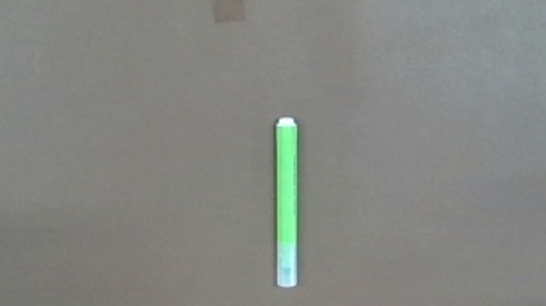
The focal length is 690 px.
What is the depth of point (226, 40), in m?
0.524
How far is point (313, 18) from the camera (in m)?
0.522
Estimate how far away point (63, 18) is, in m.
0.518
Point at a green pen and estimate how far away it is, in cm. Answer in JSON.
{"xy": [283, 128], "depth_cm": 53.0}
